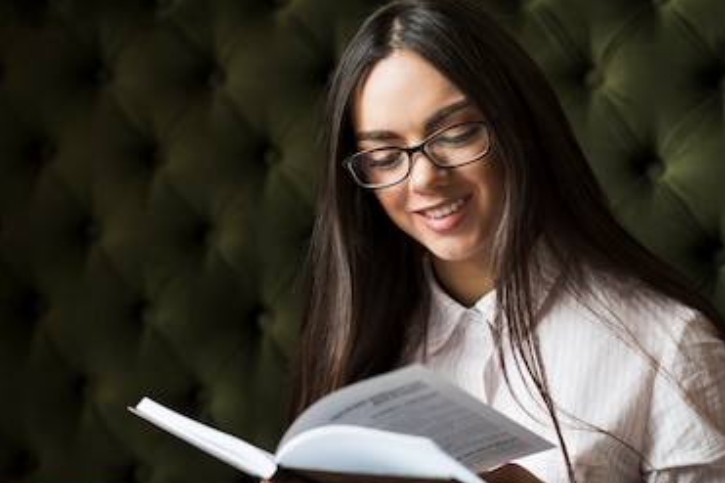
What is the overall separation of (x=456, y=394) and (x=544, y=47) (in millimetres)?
924

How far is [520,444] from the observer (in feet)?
4.19

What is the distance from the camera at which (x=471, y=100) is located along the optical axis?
169 cm

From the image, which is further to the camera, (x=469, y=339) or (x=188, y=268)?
(x=188, y=268)

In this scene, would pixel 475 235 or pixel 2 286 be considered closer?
pixel 475 235

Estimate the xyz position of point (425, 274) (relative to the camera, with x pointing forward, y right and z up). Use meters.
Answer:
(1.82, 0.07, -0.04)

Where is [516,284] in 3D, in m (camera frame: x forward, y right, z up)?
(1.67, 0.16, -0.05)

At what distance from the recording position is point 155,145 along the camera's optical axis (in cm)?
218

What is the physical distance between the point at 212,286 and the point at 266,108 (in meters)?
0.25

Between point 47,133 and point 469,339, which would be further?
point 47,133

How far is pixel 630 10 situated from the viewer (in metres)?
2.01

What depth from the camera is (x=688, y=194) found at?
6.48ft

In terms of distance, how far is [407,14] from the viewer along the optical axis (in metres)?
1.75

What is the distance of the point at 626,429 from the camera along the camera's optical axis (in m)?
1.60

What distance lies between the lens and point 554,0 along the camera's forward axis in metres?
2.03

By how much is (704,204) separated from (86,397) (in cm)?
88

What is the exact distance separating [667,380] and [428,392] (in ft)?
1.55

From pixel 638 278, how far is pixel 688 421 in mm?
179

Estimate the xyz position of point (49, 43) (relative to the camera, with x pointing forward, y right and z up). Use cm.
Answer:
(222, -44, 28)

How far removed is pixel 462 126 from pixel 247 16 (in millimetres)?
550

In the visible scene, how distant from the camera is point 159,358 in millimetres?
2146
